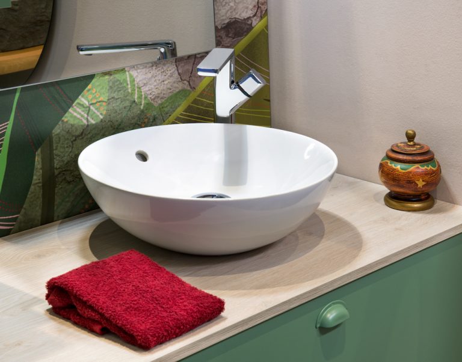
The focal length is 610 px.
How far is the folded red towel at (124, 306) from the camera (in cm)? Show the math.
Opposite edges: (46, 285), (224, 305)
Real span ≈ 28.1 cm
Apparent span = √((224 - 46)² + (305 - 285)²) = 179 px
Distance from the camera = focal length × real span / apparent span = 610 × 28.1 / 179 = 95.8 cm
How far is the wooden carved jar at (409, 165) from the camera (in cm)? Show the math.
Opposite edges: (409, 129), (409, 211)
Real span ≈ 17.6 cm
Apparent span = 211 - 129 = 82 px
Distance from the camera = focal length × real span / apparent span = 610 × 17.6 / 82 = 130.9 cm
